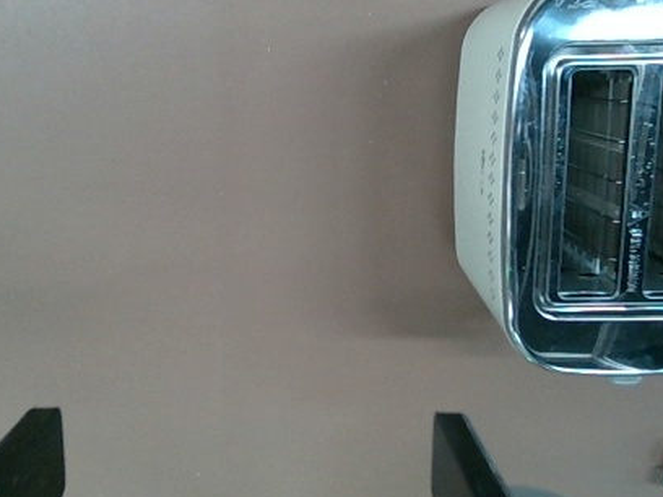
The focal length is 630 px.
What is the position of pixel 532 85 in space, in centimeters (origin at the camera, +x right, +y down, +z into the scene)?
(11.7, -9.6, 36.8)

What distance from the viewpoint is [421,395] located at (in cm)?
62.2

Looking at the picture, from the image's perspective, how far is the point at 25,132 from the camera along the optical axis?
1.798 feet

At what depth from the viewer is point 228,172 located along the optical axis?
0.561m

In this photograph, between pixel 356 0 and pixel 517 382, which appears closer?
pixel 356 0

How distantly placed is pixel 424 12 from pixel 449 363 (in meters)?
0.323

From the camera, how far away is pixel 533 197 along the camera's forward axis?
38.6 cm

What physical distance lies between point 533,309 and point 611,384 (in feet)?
0.901

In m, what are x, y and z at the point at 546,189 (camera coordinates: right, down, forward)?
(0.129, -0.036, 0.385)

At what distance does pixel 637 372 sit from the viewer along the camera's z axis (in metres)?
0.416

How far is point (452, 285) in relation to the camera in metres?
0.593

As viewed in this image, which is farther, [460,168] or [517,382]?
[517,382]

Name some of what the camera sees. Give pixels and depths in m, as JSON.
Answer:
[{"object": "cream toaster", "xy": [624, 169], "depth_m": 0.394}]

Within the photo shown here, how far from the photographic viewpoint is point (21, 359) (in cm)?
60.7

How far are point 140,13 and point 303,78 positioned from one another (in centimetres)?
15.2

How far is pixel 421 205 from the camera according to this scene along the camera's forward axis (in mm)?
572

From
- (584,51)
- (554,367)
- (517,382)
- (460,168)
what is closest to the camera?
(584,51)

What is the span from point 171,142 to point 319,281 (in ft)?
0.611
